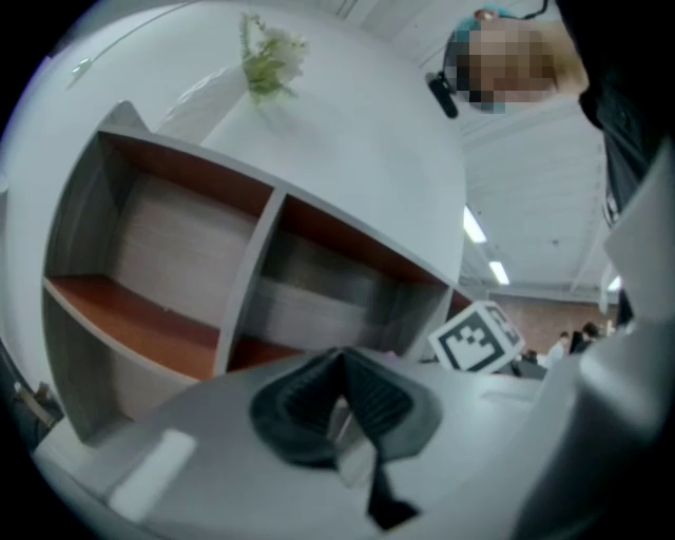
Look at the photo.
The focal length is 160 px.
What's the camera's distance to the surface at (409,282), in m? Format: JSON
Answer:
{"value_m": 0.342}
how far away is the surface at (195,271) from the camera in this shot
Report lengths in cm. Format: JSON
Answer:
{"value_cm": 20.5}
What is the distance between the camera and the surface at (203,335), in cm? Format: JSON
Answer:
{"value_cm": 17.7}
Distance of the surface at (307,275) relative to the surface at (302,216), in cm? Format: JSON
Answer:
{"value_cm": 12.6}
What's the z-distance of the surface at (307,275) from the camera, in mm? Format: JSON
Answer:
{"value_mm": 288}
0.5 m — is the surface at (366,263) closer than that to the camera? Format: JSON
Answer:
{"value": true}
